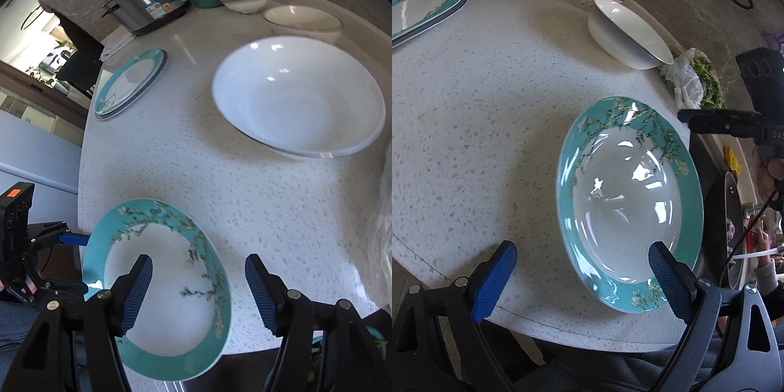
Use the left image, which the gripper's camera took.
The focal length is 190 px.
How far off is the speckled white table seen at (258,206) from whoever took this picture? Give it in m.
0.171 meters
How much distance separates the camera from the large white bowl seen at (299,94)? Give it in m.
0.173 meters
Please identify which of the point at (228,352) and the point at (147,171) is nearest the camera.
the point at (228,352)
